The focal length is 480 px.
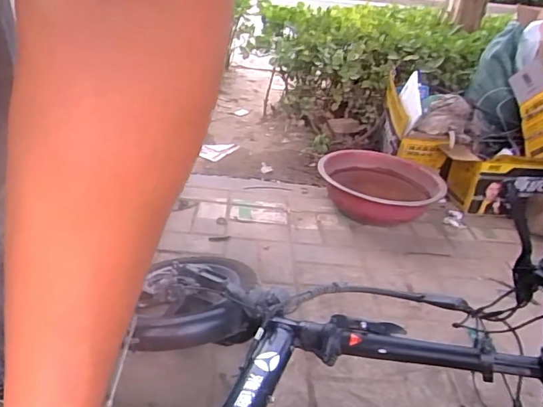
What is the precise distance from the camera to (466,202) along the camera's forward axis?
69.84 inches

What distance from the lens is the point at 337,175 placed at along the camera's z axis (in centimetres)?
169.0

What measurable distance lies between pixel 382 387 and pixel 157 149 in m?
0.911

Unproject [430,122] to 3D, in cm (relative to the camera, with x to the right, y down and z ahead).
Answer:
(59.8, -30.7, 183.6)

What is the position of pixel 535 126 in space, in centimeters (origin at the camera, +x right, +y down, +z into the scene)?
(90.4, -26.5, 168.2)

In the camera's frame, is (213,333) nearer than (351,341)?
No

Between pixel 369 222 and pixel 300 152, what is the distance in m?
0.629

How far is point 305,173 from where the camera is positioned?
1960 millimetres

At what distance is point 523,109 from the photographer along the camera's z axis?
1.752 meters

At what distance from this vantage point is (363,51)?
204.6 centimetres

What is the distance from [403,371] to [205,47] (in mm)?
973

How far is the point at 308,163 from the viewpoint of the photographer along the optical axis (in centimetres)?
204.5

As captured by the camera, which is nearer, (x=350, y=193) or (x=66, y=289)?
(x=66, y=289)

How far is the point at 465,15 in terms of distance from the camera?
229.6 cm

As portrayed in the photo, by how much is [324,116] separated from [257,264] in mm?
1234

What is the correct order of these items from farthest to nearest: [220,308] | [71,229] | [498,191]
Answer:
[498,191]
[220,308]
[71,229]

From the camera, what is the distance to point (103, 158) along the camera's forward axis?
0.197 meters

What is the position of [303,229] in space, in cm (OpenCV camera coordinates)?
(10.1, 8.4, 152.6)

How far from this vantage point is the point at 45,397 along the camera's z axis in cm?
22.1

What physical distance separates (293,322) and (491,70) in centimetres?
147.5

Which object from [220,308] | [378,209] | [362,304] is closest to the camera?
[220,308]

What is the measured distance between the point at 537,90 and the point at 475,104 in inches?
8.55
